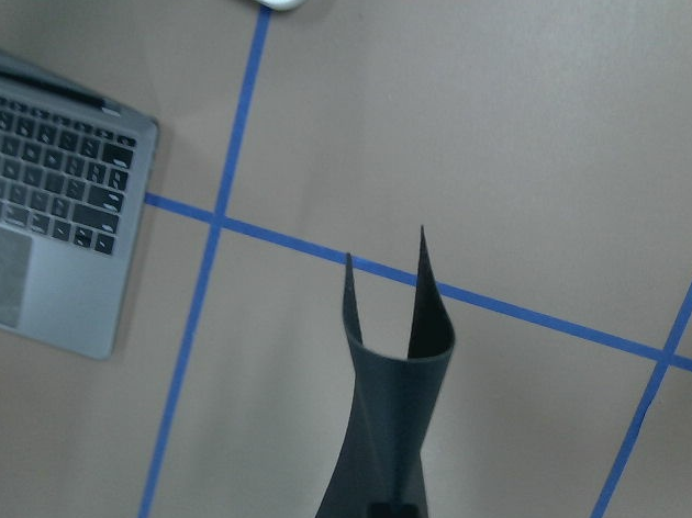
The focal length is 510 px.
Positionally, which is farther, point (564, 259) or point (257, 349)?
point (257, 349)

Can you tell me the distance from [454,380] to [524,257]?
0.121 metres

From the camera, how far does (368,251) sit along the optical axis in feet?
1.397

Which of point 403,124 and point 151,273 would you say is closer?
point 403,124

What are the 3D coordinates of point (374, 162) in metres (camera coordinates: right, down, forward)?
(0.023, -0.079, 0.414)

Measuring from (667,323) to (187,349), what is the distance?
409 mm

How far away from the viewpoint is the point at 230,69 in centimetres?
41.0

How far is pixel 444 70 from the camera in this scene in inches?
15.67

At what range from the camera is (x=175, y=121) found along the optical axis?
420mm

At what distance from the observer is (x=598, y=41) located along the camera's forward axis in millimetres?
386

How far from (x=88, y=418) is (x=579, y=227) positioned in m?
0.465

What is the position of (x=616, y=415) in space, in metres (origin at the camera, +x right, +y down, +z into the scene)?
(0.232, 0.134, 0.433)

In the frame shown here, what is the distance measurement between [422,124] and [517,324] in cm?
18.4

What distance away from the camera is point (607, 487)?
0.444 metres

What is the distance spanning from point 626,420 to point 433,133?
296 millimetres

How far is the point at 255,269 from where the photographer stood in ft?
1.428

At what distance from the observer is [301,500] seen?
1.537ft

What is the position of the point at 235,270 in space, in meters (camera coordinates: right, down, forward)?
(-0.095, 0.010, 0.437)

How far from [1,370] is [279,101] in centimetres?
35.5

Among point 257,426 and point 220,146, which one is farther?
point 257,426

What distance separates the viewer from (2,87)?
1.371ft
